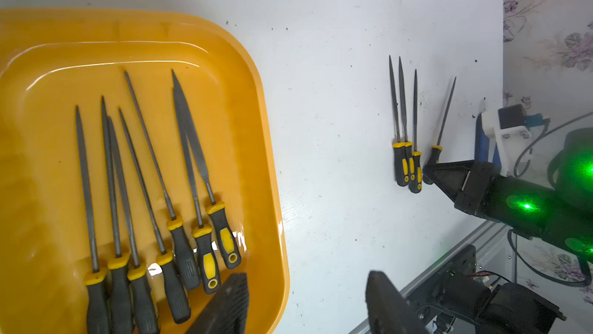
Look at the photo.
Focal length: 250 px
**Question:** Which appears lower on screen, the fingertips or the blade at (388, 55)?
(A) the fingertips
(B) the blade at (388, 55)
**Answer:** A

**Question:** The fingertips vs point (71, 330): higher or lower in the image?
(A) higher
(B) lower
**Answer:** A

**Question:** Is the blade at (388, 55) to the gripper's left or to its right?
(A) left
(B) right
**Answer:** B

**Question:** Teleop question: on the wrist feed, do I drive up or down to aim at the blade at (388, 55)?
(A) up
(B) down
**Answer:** A

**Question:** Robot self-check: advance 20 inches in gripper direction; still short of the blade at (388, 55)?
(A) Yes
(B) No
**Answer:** B

